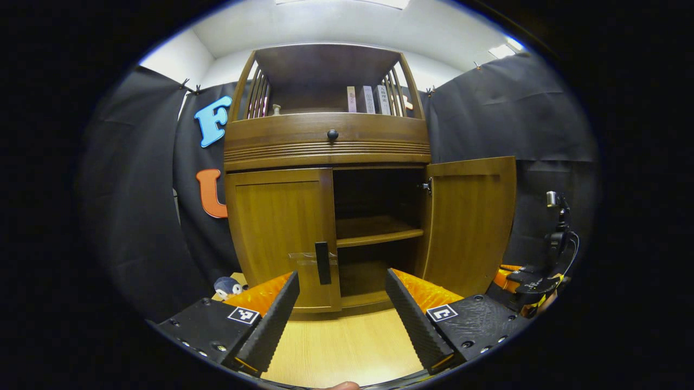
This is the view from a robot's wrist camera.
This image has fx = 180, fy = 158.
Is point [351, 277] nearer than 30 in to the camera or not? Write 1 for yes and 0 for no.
1
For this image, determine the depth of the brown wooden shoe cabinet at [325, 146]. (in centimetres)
37.1 cm
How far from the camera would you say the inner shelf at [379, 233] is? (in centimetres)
44.9 cm
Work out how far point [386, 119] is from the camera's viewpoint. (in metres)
0.392 m
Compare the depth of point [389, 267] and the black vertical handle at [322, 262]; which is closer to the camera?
the black vertical handle at [322, 262]
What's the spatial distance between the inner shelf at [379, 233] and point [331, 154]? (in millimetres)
264 mm
